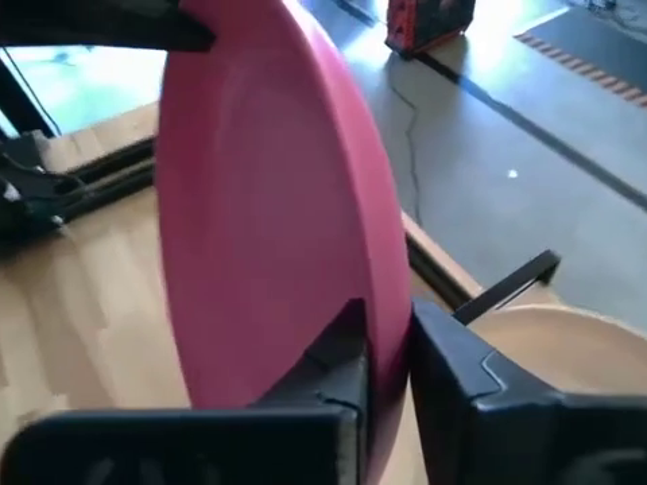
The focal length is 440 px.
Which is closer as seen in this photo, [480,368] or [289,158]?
[480,368]

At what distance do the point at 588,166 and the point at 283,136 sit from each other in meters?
1.99

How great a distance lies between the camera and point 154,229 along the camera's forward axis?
556 mm

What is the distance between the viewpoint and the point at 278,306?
6.76 inches

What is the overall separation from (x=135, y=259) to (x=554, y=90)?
2.21 m

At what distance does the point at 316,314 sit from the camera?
0.15 metres

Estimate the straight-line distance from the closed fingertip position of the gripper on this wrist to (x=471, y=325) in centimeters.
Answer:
16.5

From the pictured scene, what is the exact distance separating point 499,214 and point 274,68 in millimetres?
1646

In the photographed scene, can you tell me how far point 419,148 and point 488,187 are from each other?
1.155ft

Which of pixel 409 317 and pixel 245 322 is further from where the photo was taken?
pixel 245 322

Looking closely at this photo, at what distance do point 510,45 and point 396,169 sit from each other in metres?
1.19

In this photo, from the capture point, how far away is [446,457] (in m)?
0.07

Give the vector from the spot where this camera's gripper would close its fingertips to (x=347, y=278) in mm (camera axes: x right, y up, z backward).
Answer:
(-9, 8, -24)

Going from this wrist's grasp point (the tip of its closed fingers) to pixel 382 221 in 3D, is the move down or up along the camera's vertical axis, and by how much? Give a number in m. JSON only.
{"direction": "up", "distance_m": 0.022}

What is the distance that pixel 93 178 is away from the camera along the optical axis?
0.60 metres

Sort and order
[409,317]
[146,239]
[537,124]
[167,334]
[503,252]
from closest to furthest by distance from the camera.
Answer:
[409,317]
[167,334]
[146,239]
[503,252]
[537,124]

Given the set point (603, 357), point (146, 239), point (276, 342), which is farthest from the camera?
point (146, 239)

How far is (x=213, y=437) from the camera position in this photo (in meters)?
0.04

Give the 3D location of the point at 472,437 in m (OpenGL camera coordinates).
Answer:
(0.022, -0.028, -0.062)

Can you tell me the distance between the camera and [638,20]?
7.899 ft

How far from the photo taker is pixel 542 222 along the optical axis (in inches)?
63.28

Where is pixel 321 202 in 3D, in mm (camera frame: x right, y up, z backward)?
(0, 13, -140)

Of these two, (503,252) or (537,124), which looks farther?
(537,124)

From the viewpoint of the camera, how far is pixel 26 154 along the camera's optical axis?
24.60 inches

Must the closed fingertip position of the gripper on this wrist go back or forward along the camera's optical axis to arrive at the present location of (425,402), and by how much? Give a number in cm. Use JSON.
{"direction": "back", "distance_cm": 2.5}

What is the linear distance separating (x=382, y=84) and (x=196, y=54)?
2.19 meters

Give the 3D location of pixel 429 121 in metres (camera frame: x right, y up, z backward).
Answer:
(0.495, 0.562, -2.013)
